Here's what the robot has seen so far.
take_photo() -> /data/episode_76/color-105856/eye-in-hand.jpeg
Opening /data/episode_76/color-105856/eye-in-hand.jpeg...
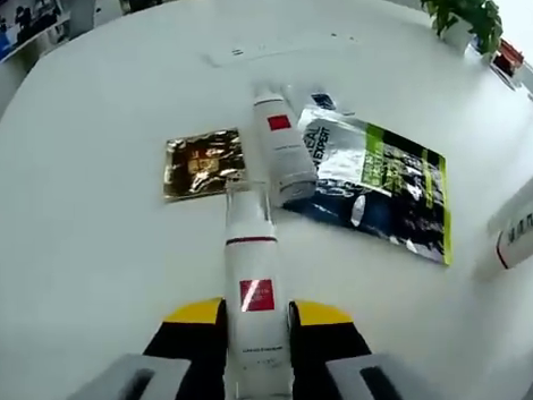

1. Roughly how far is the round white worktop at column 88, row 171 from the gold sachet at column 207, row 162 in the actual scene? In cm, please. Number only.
12.1
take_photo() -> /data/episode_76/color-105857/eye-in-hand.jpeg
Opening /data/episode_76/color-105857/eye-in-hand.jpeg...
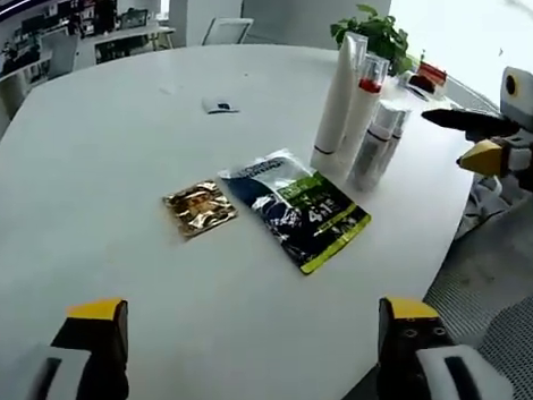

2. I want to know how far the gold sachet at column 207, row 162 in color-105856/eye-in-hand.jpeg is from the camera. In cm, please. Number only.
19.0
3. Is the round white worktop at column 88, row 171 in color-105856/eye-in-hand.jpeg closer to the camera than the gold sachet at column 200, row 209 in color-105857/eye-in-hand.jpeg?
Yep.
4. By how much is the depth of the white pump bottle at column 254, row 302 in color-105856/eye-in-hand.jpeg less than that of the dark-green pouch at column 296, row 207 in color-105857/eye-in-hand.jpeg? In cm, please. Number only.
16.4
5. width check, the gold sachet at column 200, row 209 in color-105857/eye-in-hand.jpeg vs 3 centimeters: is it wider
Yep.
